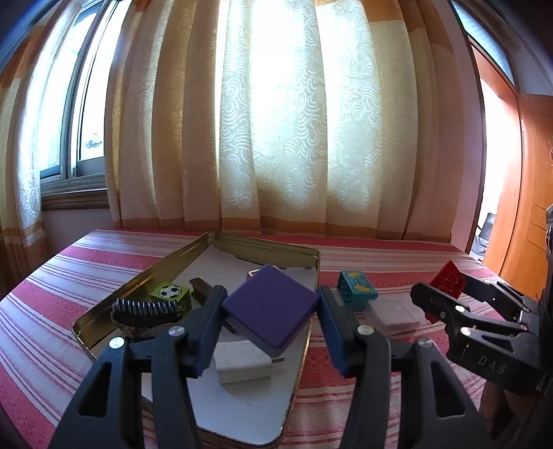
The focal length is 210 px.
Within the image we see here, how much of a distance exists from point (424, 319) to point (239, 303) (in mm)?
287

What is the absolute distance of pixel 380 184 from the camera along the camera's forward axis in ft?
1.557

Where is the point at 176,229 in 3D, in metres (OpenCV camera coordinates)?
(-0.236, -0.018, 0.491)

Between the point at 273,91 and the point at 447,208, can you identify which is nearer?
the point at 273,91

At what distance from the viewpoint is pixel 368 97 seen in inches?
14.83

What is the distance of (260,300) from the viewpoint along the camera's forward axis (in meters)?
0.103

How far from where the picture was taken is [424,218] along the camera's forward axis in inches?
20.40

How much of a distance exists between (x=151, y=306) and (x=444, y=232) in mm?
815

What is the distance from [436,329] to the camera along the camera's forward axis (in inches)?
8.20

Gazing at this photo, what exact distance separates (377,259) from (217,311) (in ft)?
1.369

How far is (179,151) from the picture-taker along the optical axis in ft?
1.368

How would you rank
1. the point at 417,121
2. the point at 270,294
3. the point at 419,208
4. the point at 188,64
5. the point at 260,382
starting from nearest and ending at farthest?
the point at 270,294 → the point at 260,382 → the point at 188,64 → the point at 417,121 → the point at 419,208

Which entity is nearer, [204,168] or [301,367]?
[301,367]

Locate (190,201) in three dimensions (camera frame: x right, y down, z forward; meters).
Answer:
(-0.185, -0.080, 0.461)

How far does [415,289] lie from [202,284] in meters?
0.229

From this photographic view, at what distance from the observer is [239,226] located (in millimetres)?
496

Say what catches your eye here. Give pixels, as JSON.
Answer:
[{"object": "pink tile", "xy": [253, 274]}]

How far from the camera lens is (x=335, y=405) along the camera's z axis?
132 mm
